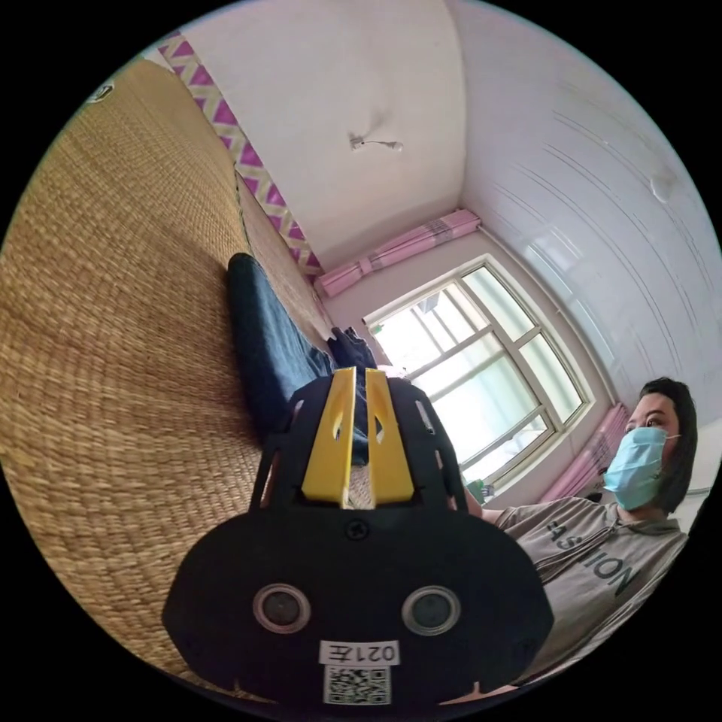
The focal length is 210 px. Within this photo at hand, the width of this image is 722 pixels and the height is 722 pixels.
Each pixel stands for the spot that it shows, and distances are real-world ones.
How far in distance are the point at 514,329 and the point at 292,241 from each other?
3.083m

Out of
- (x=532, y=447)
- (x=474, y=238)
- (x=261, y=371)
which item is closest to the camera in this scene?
(x=261, y=371)

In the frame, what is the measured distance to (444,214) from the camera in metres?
2.785

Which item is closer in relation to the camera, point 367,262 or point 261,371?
point 261,371

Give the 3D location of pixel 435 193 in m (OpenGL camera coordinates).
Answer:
(1.022, 2.497, -2.366)

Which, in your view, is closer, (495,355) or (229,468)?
(229,468)

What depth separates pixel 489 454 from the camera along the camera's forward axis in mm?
2077

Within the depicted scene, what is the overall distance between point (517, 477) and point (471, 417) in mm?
916

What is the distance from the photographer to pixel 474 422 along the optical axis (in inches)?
88.66

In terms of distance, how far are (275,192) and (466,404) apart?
3.128 metres

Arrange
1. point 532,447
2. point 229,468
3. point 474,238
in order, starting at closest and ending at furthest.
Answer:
point 229,468
point 532,447
point 474,238

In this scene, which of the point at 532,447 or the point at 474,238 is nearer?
the point at 532,447

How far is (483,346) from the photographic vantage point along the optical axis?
2462mm

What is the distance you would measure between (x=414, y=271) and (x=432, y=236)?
597mm

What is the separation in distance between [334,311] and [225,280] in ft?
8.239

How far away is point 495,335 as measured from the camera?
2419 mm

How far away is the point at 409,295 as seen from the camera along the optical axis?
2.705m

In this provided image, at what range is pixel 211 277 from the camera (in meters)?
0.260

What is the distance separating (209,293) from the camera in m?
0.240

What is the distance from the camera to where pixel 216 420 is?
0.550 feet

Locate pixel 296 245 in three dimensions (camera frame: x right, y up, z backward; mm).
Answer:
(-837, 1480, -2286)

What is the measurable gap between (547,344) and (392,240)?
2593mm

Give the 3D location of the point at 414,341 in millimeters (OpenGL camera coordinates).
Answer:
(647, 312, -2679)
